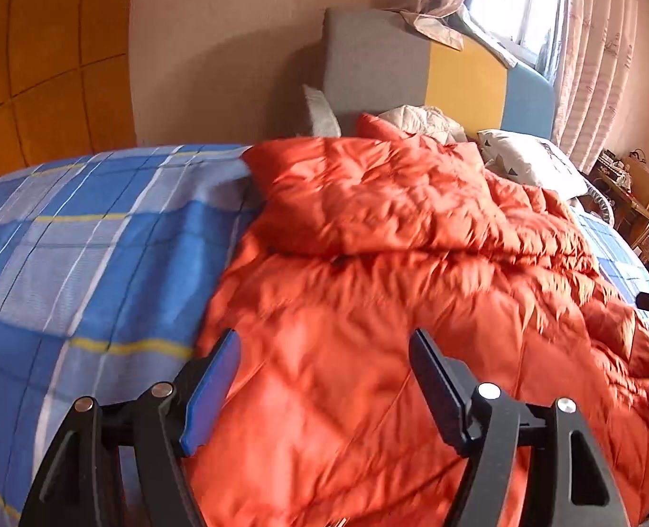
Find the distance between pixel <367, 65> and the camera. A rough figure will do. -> 83 cm
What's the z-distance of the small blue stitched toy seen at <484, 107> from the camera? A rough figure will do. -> no small blue stitched toy in this image
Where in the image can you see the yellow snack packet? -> yellow snack packet not found
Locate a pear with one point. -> no pear in view
